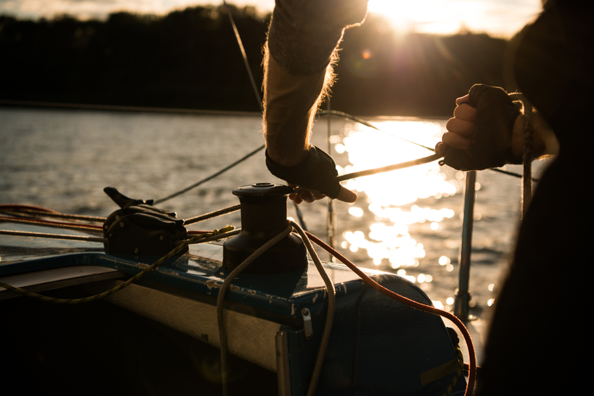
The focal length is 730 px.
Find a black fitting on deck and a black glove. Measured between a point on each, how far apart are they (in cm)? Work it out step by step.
Black fitting on deck: pixel (263, 230), depth ≈ 105.6 cm
Black glove: pixel (487, 132), depth ≈ 98.7 cm
Offset across the image ≈ 33.7 cm
Depth offset = 105.6 - 98.7 = 6.9 cm
Straight-line distance = √(offset across the image² + depth offset²) = √(33.7² + 6.9²) = 34.4 cm
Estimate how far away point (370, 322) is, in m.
1.017
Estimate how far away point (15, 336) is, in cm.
133.6
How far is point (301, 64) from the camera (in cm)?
89.3
